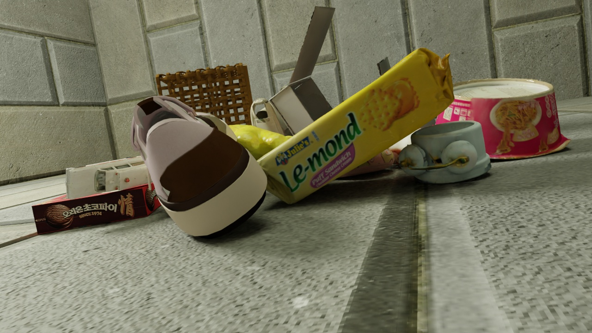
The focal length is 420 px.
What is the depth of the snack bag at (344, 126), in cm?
48.8
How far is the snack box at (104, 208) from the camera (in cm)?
59.8
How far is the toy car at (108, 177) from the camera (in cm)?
52.8
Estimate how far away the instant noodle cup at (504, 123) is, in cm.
59.8
